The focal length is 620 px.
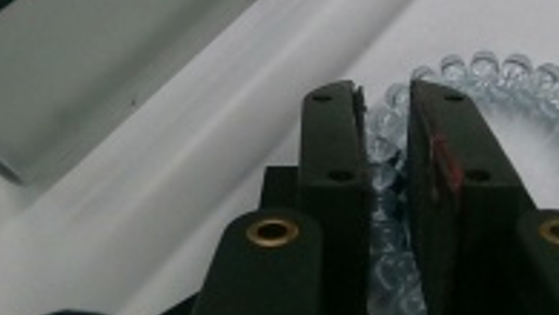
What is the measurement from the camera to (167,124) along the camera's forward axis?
0.395 feet

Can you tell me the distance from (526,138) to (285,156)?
4.2cm

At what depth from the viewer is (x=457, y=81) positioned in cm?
10.8

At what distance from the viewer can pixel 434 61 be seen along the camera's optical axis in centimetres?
12.1

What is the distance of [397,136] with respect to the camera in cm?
10.1

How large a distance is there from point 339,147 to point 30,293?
0.06 m

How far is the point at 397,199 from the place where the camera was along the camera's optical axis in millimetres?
95

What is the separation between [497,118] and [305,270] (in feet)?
0.18

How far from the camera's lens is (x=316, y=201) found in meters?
0.07

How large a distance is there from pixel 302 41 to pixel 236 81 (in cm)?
1.6

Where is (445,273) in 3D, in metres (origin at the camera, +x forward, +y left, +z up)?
(0.074, -0.020, -0.014)

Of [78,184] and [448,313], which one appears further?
[78,184]

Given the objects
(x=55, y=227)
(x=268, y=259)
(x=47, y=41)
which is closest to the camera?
(x=268, y=259)

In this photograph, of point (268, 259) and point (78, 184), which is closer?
point (268, 259)

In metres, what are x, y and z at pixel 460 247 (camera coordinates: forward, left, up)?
(0.071, -0.021, -0.010)

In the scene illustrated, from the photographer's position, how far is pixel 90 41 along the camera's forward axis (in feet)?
0.31

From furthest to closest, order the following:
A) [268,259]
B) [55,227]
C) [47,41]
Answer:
[55,227] → [47,41] → [268,259]

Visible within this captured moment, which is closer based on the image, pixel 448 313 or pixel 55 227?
pixel 448 313

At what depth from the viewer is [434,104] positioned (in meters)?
0.09

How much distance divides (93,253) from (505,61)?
0.276ft

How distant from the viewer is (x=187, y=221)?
0.11m

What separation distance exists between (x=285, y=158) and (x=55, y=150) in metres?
0.04

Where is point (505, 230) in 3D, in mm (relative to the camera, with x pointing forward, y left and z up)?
(70, -26, -8)
